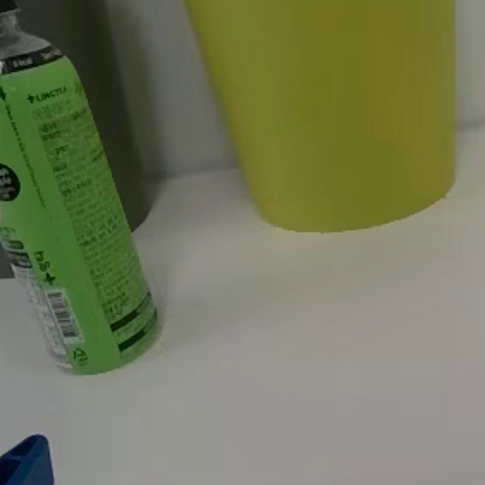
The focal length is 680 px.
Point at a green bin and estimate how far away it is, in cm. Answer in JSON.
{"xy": [322, 30], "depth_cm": 40.1}
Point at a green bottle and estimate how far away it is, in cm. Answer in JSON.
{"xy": [43, 190], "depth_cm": 31.6}
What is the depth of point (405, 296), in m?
0.38
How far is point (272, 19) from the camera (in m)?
0.40
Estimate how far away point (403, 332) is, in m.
0.35
